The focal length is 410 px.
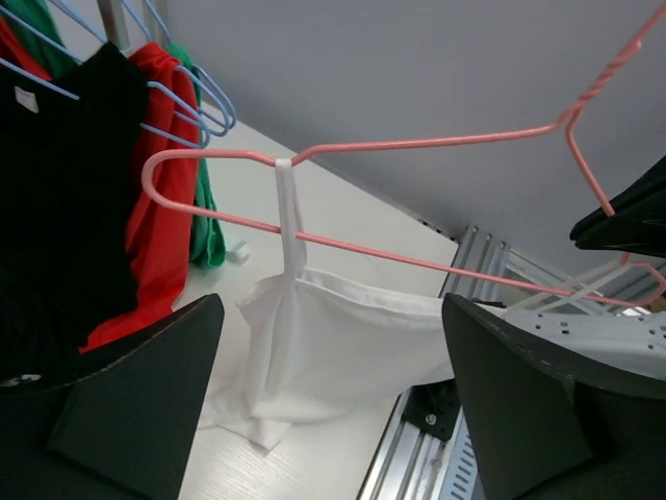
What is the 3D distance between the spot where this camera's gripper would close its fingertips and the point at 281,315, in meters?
0.190

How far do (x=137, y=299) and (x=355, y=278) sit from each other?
1.049ft

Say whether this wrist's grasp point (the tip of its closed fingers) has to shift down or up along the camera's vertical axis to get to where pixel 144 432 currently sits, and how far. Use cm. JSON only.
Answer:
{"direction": "down", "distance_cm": 2.3}

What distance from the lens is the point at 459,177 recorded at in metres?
0.741

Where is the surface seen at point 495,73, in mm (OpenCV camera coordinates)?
(236, -269, 597)

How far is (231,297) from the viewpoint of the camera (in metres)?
0.585

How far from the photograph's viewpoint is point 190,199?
435mm

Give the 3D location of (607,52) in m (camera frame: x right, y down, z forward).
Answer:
(0.351, -0.263, 0.522)

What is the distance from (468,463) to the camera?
1.753ft

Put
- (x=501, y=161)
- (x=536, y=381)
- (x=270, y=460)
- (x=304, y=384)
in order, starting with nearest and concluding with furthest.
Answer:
(x=536, y=381) → (x=304, y=384) → (x=270, y=460) → (x=501, y=161)

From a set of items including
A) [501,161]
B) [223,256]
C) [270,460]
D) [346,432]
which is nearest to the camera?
[270,460]

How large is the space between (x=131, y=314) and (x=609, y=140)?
69.3cm

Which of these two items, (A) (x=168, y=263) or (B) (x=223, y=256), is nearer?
(A) (x=168, y=263)

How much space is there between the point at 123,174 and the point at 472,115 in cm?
52.6

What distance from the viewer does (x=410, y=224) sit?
0.760m

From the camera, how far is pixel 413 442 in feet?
1.747

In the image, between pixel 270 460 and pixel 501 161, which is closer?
pixel 270 460

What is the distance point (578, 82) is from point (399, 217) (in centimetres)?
34.2

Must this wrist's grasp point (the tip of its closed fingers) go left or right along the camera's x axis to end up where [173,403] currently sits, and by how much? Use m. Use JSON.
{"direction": "left", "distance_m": 0.041}

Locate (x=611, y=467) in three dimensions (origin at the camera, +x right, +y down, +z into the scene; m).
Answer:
(0.042, 0.032, 0.062)

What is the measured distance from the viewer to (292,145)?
0.857 m

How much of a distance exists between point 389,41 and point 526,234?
42.2 cm

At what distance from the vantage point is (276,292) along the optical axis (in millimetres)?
317

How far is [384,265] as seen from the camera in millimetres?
689

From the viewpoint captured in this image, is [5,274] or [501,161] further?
[501,161]

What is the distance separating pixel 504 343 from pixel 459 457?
1.694 ft

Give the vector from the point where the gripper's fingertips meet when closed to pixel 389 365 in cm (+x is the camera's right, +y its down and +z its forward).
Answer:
(5.5, 9.1, 25.6)
